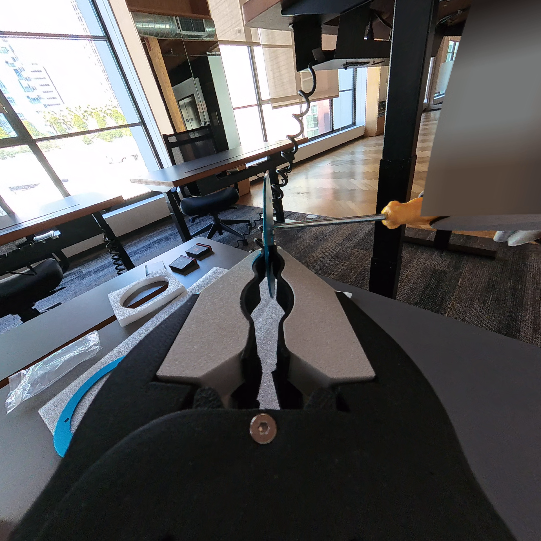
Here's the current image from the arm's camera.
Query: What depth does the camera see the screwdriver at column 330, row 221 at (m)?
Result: 0.23 m
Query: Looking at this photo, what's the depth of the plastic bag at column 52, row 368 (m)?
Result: 0.31 m
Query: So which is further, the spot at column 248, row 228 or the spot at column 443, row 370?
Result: the spot at column 248, row 228
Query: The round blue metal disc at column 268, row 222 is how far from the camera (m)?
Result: 0.12 m
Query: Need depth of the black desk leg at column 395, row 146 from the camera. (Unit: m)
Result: 0.54 m
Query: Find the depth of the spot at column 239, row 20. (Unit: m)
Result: 3.30 m
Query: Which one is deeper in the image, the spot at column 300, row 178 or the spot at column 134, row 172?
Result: the spot at column 300, row 178
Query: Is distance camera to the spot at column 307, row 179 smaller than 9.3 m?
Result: yep
